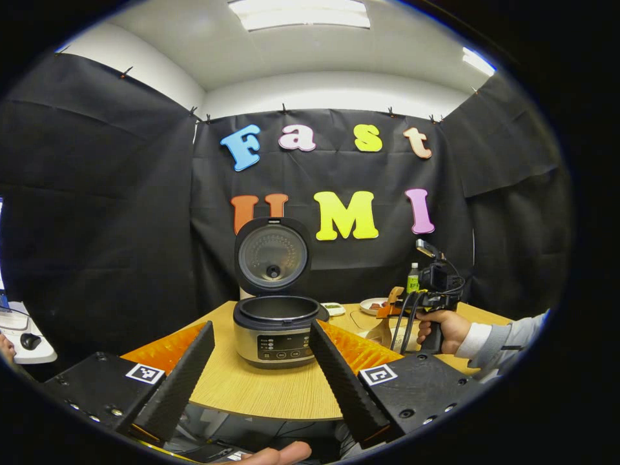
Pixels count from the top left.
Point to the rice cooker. (276, 330)
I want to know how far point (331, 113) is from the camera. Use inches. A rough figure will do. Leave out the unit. 48
